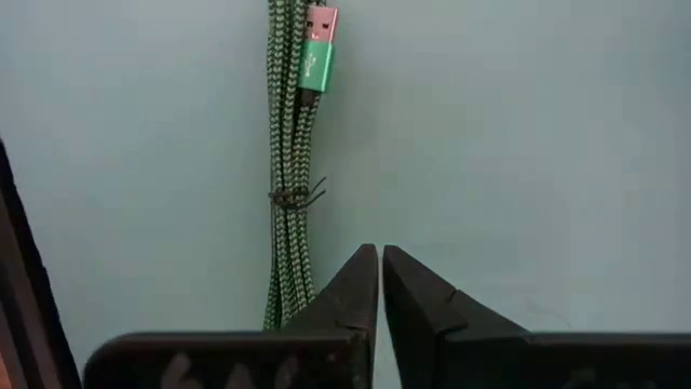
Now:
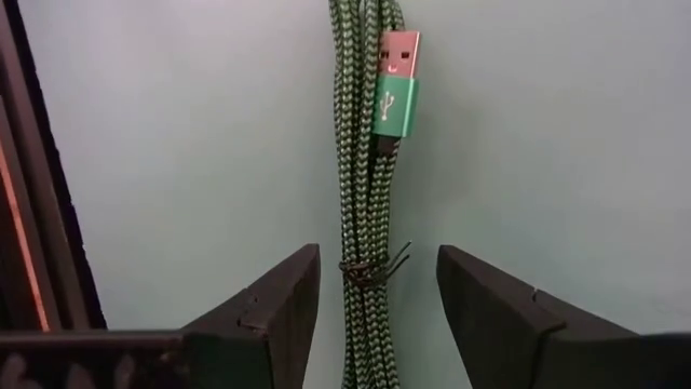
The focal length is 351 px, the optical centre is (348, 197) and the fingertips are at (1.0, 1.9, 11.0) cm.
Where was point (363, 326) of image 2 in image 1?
[286, 242]
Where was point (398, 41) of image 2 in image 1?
[320, 14]
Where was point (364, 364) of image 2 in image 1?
[286, 273]
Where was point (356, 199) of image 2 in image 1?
[283, 139]
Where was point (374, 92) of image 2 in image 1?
[300, 53]
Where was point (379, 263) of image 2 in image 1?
[300, 193]
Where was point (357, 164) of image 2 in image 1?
[285, 110]
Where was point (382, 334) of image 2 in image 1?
[302, 249]
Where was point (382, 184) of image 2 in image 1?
[305, 129]
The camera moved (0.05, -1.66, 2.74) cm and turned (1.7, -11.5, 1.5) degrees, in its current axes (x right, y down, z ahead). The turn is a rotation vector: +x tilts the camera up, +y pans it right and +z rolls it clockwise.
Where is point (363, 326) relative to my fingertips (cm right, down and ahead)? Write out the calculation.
Match in image 1: (286, 242)
Lens distortion: small
Without the rotation = (286, 242) rotated by (-1.7, 11.5, -1.5) degrees = (358, 253)
Disparity in y = 253 - 326 = -73 px
Pixels from centre = 253 - 197 = 56 px
Depth = (focal length × move down - pixels from centre × move ahead) / disparity = (351 × (-1.66) - 56 × 2.74) / (-73) = (-582.66 - 153.44) / (-73) = -736.1 / (-73) = 10.1 cm
Right of the camera = (x - centre x) × depth / focal length = (363 - 348) × 10.1 / 351 = 0.4 cm
Down from the camera = (y - centre y) × depth / focal length = (326 - 197) × 10.1 / 351 = 3.7 cm
Offset = (right, down, depth) - fingertips = (0.4, 3.7, 10.1) - (1.0, 1.9, 11.0) = (-0.6, 1.8, -0.9) cm
Would the fingertips close on that exact spot? maybe
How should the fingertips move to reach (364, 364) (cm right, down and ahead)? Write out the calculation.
Match in image 1: (286, 273)
Lens distortion: small
Without the rotation = (286, 273) rotated by (-1.7, 11.5, -1.5) degrees = (359, 283)
Disparity in y = 283 - 364 = -81 px
Pixels from centre = 283 - 197 = 86 px
Depth = (focal length × move down - pixels from centre × move ahead) / disparity = (351 × (-1.66) - 86 × 2.74) / (-81) = (-582.66 - 235.64) / (-81) = -818.3 / (-81) = 10.1 cm
Right of the camera = (x - centre x) × depth / focal length = (364 - 348) × 10.1 / 351 = 0.5 cm
Down from the camera = (y - centre y) × depth / focal length = (364 - 197) × 10.1 / 351 = 4.8 cm
Offset = (right, down, depth) - fingertips = (0.5, 4.8, 10.1) - (1.0, 1.9, 11.0) = (-0.5, 2.9, -0.9) cm
Would the fingertips close on that exact spot? no
